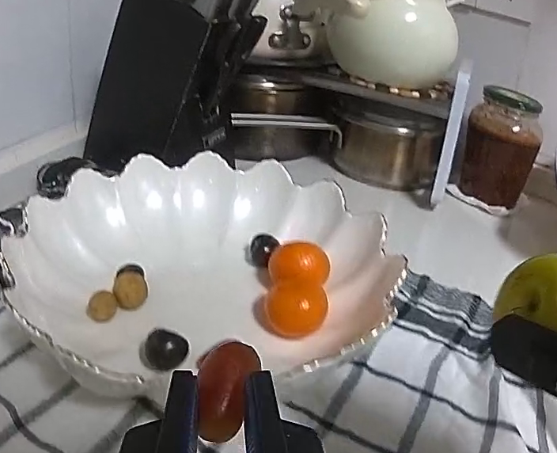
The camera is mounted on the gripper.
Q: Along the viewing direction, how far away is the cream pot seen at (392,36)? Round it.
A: 49cm
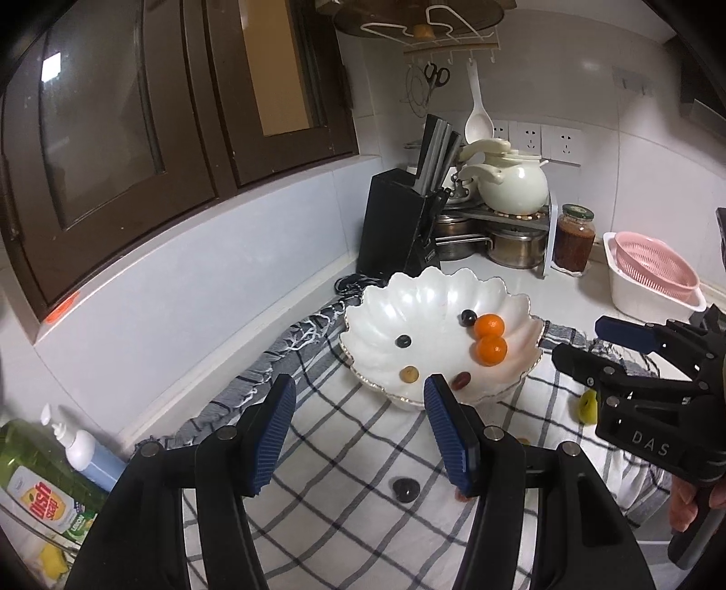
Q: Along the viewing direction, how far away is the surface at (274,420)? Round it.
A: 9cm
